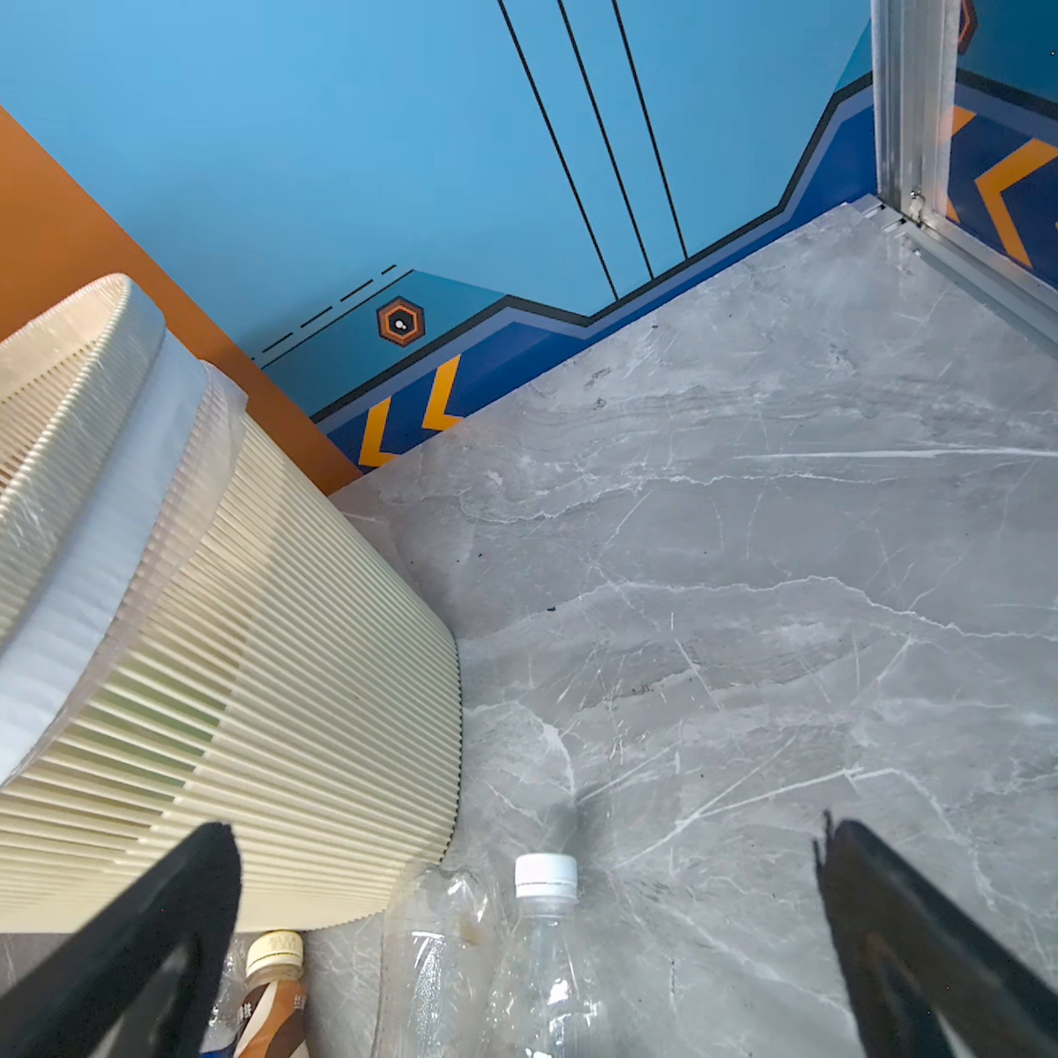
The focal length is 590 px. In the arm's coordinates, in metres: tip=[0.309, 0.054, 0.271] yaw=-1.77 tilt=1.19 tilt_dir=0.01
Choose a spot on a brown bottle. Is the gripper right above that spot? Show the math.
Brown bottle: pixel (274, 994)
Going straight down, the gripper lands at: (776, 962)
Offset right in the image ≈ -0.277 m
Offset up in the image ≈ -0.008 m
Image right, in the arm's axes = (cos(yaw), sin(yaw)) = (cos(-1.77), sin(-1.77)) = (-0.198, -0.980)
Image up, in the arm's axes = (-sin(yaw), cos(yaw)) = (0.980, -0.198)
Move = offset right * image right + offset up * image up = -0.277 * (-0.198, -0.980) + (-0.008) * (0.980, -0.198) = (0.047, 0.273) m
New position = tip + move = (0.309, 0.054) + (0.047, 0.273) = (0.356, 0.327) m
Length of the move = sqrt(0.047^2 + 0.273^2) = 0.277 m
Lined up (within 0.02 m)? 0.277 >= 0.02, so no
